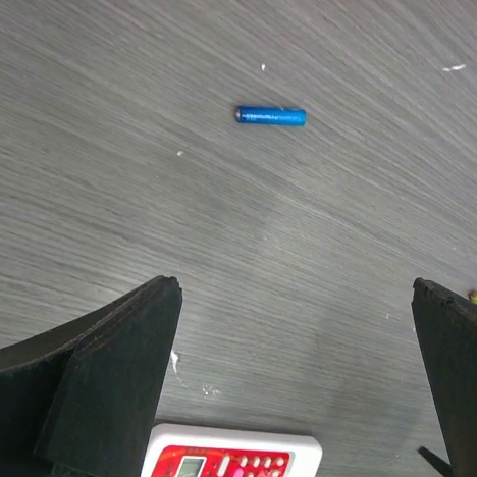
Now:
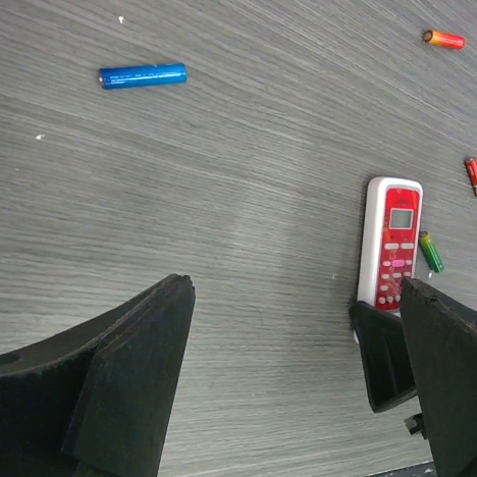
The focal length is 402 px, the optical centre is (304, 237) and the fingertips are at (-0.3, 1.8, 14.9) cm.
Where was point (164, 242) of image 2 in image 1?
[253, 257]
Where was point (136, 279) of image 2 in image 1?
[223, 285]
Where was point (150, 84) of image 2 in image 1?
[274, 123]
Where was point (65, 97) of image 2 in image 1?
[206, 124]
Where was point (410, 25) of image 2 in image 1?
out of view
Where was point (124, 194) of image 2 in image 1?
[232, 211]
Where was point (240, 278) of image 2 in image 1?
[307, 302]
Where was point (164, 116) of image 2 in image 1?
[278, 151]
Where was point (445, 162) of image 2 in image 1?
out of view
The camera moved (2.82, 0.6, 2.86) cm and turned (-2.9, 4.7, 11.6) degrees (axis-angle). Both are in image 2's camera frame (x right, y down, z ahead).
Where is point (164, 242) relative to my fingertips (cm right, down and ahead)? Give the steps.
In image 1: (253, 257)
Lens distortion: small
With the camera's turn undone = (253, 257) rotated by (2.9, -4.7, -11.6) degrees = (223, 250)
Parallax in x = 223 - 164 = 59 px
Pixels from centre = 223 - 304 = -81 px
Depth = (focal length * move right - pixels from centre * move ahead) / parallax = (402 * 2.82 - (-81) * 2.86) / 59 = (1133.64 - (-231.66)) / 59 = 1365.3 / 59 = 23.1 cm
Right of the camera = (x - centre x) * depth / focal length = (164 - 304) * 23.1 / 402 = -8.0 cm
Down from the camera = (y - centre y) * depth / focal length = (242 - 237) * 23.1 / 402 = 0.3 cm
From the fingertips = (right, down, depth) - fingertips = (-8.0, 0.3, 23.1) - (-0.3, 1.8, 14.9) = (-7.7, -1.5, 8.2) cm
Between the fingers? no
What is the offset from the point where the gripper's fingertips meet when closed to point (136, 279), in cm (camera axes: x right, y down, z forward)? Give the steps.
In image 1: (223, 285)
Lens distortion: small
With the camera's turn undone = (223, 285) rotated by (2.9, -4.7, -11.6) degrees = (198, 284)
Parallax in x = 198 - 136 = 62 px
Pixels from centre = 198 - 304 = -106 px
Depth = (focal length * move right - pixels from centre * move ahead) / parallax = (402 * 2.82 - (-106) * 2.86) / 62 = (1133.64 - (-303.16)) / 62 = 1436.8 / 62 = 23.2 cm
Right of the camera = (x - centre x) * depth / focal length = (136 - 304) * 23.2 / 402 = -9.7 cm
Down from the camera = (y - centre y) * depth / focal length = (279 - 237) * 23.2 / 402 = 2.4 cm
From the fingertips = (right, down, depth) - fingertips = (-9.7, 2.4, 23.2) - (-0.3, 1.8, 14.9) = (-9.4, 0.6, 8.3) cm
Between the fingers? no
